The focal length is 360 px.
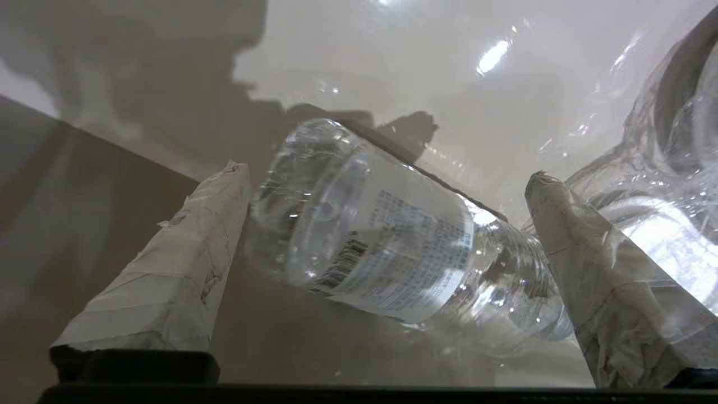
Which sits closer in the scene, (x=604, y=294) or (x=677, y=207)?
(x=604, y=294)

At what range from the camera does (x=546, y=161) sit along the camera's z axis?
195 mm

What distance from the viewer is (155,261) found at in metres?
0.077

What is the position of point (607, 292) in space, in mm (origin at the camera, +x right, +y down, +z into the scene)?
(56, 20, 81)

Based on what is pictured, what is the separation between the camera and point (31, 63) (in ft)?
0.463

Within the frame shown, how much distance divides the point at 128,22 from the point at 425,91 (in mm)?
125

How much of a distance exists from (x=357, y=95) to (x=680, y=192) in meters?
0.181

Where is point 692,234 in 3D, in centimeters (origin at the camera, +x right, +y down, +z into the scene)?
(18.1, 1.7, 19.5)

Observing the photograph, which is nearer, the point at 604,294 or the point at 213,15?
the point at 604,294

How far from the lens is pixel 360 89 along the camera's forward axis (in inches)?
6.48

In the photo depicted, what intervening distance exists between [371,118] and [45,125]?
0.461ft

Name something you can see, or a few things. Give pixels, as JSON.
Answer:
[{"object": "clear water bottle", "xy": [392, 247]}]

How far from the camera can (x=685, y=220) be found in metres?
0.193

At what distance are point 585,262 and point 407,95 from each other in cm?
10.8

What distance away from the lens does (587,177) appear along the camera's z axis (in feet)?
0.659

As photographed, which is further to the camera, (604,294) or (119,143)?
(119,143)

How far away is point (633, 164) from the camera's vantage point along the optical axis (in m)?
0.196

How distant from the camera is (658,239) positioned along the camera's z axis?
0.198 m
